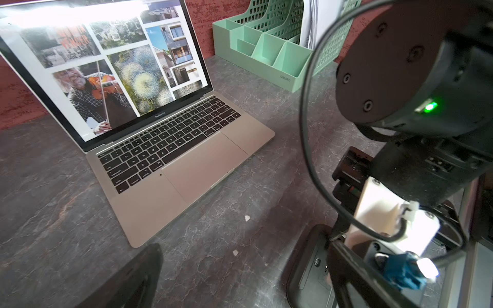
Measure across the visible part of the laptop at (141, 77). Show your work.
Physical span ≈ 30.7 cm
Opposite edges: (64, 130), (196, 40)
Span in the image = √((196 - 64)² + (130 - 40)²) = 160 px
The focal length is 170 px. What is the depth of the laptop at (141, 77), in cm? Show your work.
Distance from the camera = focal length · physical span / span in the image = 170 · 30.7 / 160 = 32.6 cm
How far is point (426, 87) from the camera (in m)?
0.080
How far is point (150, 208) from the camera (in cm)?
26.7
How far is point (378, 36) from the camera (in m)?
0.097
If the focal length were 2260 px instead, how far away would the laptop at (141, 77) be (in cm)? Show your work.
Distance from the camera = focal length · physical span / span in the image = 2260 · 30.7 / 160 = 433.6 cm
